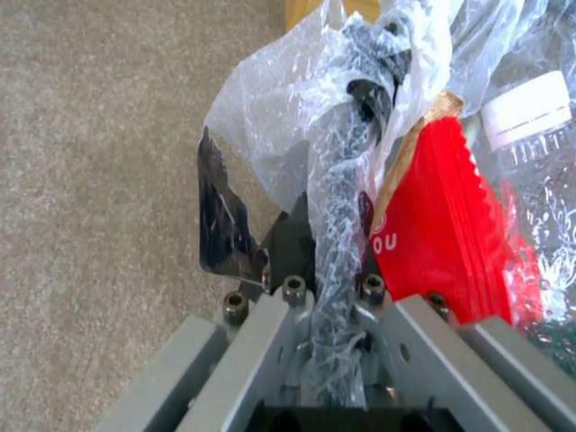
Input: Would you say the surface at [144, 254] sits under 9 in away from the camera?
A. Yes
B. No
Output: B. No
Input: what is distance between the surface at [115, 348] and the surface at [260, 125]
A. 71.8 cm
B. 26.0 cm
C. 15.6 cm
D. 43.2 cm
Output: B. 26.0 cm
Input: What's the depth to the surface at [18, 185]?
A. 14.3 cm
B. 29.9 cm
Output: B. 29.9 cm
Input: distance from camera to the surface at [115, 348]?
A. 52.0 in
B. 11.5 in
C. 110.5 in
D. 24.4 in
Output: B. 11.5 in
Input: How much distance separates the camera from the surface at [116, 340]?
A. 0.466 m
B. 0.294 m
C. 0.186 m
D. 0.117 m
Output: B. 0.294 m
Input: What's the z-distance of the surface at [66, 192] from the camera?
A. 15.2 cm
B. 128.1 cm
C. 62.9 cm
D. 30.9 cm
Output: D. 30.9 cm
